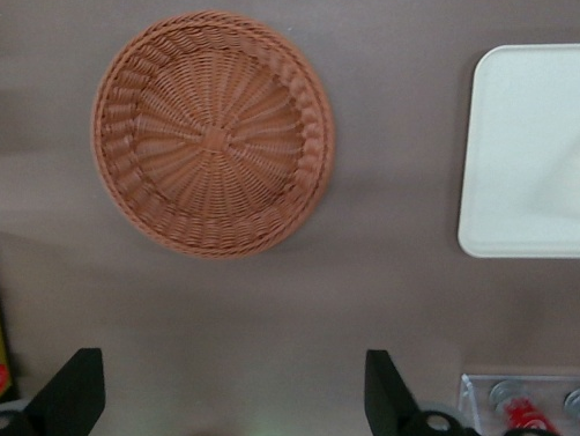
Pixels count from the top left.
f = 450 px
[request] Tell me the distance from the viewpoint to the tray located at x=527, y=161.
[reply] 57.4 cm
[request] Does the gap between the lens and the point at x=295, y=287 exceed 50 cm?
[reply] yes
[request] How far is the point at x=244, y=237 from where the picture was taken?
[reply] 57.8 cm
